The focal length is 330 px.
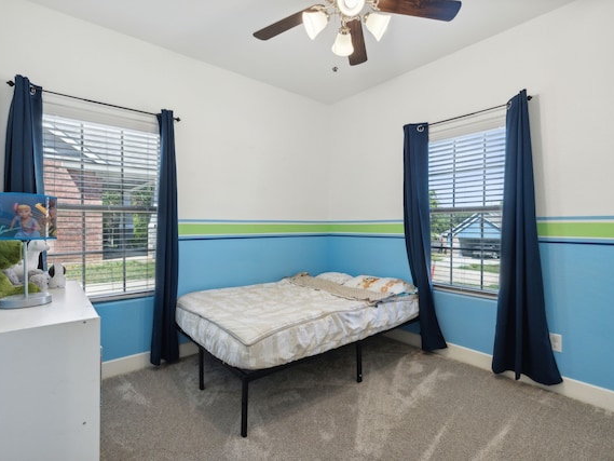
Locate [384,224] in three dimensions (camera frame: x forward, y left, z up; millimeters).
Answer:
(3302, -795, 66)

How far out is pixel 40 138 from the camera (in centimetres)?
219

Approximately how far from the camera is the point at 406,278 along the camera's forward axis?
10.2 ft

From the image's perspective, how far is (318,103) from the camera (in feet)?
12.6

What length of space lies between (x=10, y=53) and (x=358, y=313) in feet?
9.42

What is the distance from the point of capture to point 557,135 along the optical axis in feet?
7.19

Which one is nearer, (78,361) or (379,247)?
(78,361)

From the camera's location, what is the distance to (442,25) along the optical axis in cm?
231

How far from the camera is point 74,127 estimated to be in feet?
7.89

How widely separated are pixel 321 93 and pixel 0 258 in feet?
10.1

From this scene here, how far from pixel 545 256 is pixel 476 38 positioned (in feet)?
5.71

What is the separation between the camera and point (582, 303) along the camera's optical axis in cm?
209

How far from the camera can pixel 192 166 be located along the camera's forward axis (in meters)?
2.89

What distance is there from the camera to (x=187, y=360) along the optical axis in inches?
108

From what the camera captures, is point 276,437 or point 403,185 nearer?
point 276,437

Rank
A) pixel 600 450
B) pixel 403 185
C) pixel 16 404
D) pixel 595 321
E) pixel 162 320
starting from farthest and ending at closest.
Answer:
pixel 403 185 → pixel 162 320 → pixel 595 321 → pixel 600 450 → pixel 16 404

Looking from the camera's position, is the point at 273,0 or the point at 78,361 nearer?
the point at 78,361

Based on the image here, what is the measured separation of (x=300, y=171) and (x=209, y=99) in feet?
3.92

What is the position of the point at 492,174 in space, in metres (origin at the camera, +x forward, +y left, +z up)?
(2.54, -1.47, 0.44)

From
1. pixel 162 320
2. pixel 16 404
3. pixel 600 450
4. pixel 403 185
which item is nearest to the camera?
pixel 16 404

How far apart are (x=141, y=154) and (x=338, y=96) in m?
2.16

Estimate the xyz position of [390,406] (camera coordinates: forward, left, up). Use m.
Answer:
(2.04, -0.53, -1.11)

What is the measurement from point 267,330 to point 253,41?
2203 millimetres
